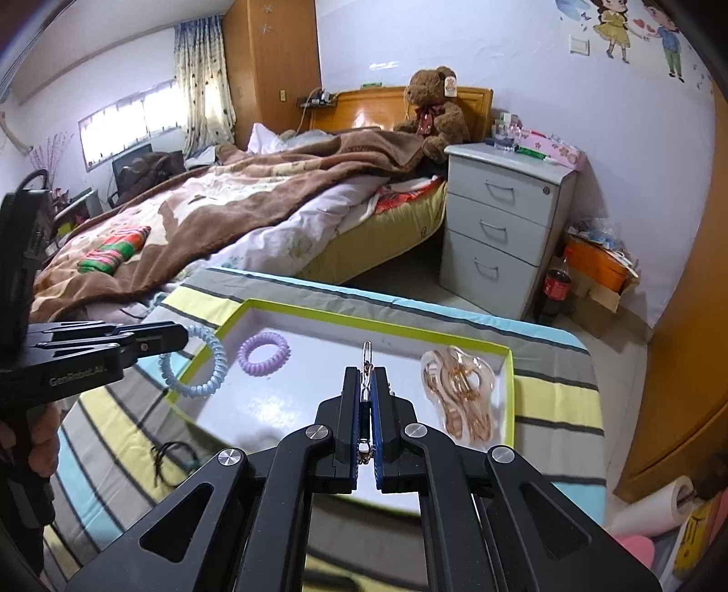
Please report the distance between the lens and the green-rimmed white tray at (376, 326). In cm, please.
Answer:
25.9 centimetres.
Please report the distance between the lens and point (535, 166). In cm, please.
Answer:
65.4 centimetres.
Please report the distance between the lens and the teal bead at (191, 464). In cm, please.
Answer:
17.9 centimetres.
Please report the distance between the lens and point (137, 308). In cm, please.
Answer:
44.7 centimetres.
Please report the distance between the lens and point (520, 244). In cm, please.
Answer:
77.1 centimetres.
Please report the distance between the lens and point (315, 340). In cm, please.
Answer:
28.3 centimetres.
